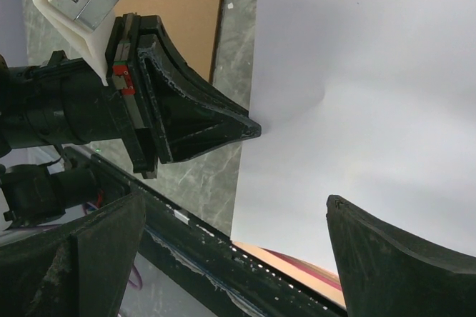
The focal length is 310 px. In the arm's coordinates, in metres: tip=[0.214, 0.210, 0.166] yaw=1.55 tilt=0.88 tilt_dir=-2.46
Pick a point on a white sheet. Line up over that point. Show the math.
White sheet: pixel (397, 91)
Going straight down, the gripper lands at: (351, 148)
Gap right in the image ≈ 0.033 m
Gap up in the image ≈ 0.050 m
Image right, in the arm's axes = (cos(yaw), sin(yaw)) = (cos(1.55), sin(1.55)) = (0.021, 1.000)
Image up, in the arm's axes = (-sin(yaw), cos(yaw)) = (-1.000, 0.021)
Move = gap right × image right + gap up × image up = 0.033 × (0.021, 1.000) + 0.050 × (-1.000, 0.021) = (-0.049, 0.034) m
Goal = tip + move = (0.214, 0.210) + (-0.049, 0.034) = (0.165, 0.244) m
Length of the move = √((-0.049)² + 0.034²) = 0.060 m
Lined up already (within 0.02 m)? 0.060 ≥ 0.02, so no
